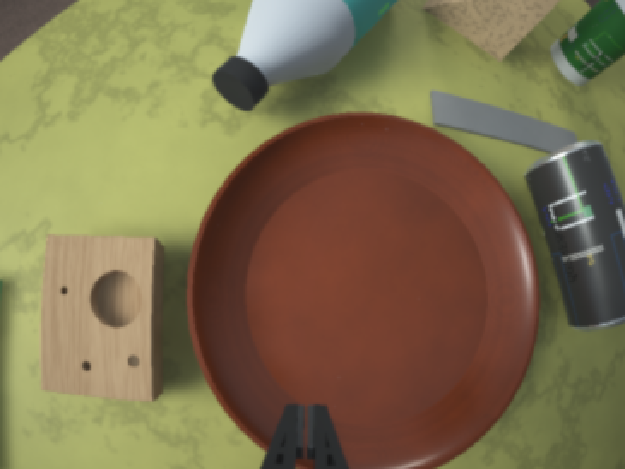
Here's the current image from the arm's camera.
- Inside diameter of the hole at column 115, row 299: 28 millimetres
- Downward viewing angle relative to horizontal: 73 deg
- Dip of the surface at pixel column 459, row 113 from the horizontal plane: 0 deg
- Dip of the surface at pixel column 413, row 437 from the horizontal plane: 31 deg
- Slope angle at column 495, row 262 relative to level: 29 deg
